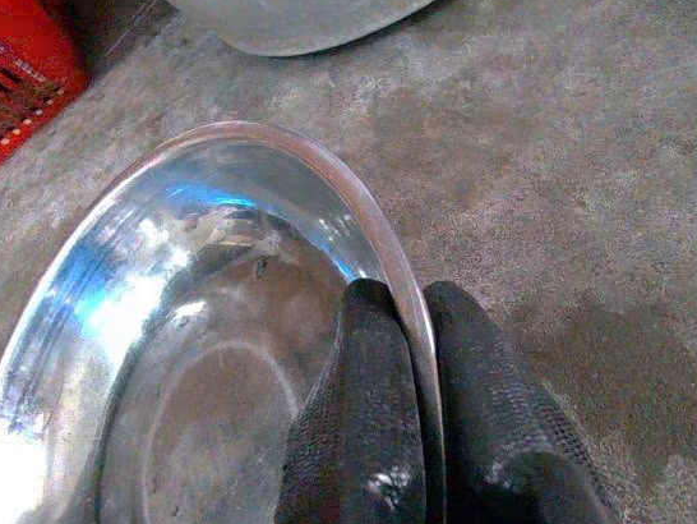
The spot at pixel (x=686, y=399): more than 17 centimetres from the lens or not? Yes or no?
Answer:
No
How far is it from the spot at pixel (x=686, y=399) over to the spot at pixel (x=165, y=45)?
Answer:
About 31.5 centimetres
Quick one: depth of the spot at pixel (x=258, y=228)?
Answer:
About 16.1 centimetres
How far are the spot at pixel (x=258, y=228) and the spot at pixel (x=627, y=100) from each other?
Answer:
About 11.9 centimetres
